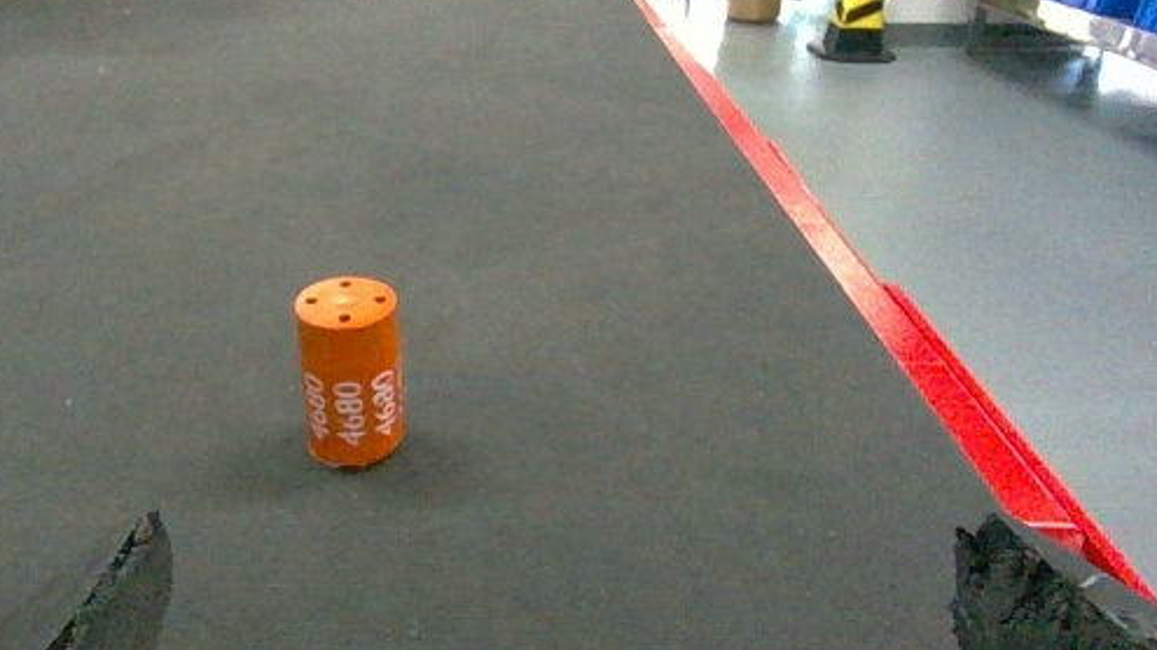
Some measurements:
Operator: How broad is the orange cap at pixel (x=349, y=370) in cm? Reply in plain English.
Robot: Somewhere near 4.3 centimeters.
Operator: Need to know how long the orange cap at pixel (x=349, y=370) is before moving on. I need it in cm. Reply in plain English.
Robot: Around 8.6 centimeters, longest side.
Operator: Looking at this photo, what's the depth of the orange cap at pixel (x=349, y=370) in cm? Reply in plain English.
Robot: Looks like 39.8 centimeters.
